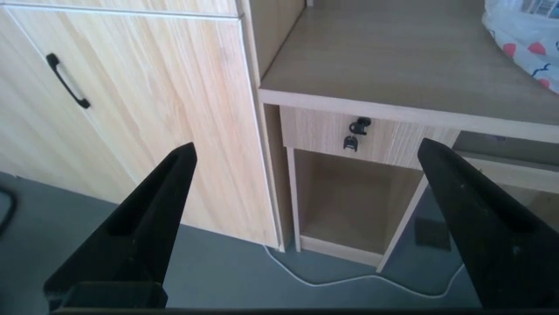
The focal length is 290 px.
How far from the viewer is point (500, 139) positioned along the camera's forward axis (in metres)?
0.488

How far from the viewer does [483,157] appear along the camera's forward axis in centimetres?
48.2

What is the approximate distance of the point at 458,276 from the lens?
36.24 inches

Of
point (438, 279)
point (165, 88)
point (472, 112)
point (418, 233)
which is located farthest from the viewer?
point (418, 233)

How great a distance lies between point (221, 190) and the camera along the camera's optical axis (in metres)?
0.737

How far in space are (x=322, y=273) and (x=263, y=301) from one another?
8.29 inches

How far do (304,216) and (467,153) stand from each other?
1.708 feet

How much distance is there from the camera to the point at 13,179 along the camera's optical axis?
115.2cm

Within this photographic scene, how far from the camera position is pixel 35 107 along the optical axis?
0.689m

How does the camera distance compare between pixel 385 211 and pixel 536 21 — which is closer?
pixel 536 21

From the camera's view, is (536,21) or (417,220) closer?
(536,21)

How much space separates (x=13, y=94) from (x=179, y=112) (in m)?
0.463

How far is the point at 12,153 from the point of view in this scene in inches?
37.53

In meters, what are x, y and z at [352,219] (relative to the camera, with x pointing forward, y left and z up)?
(0.930, -0.231, -0.183)

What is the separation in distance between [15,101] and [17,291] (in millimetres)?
616

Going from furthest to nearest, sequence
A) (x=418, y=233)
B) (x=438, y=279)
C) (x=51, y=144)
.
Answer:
(x=418, y=233)
(x=438, y=279)
(x=51, y=144)

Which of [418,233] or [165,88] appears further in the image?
[418,233]

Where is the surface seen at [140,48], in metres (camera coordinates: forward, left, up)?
(0.467, 0.232, 0.188)

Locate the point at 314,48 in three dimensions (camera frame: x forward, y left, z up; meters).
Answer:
(0.538, -0.062, 0.214)

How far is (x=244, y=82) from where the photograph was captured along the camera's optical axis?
18.37 inches

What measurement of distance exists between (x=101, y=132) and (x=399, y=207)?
30.17 inches

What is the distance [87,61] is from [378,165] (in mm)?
894

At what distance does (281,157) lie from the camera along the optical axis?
662 mm
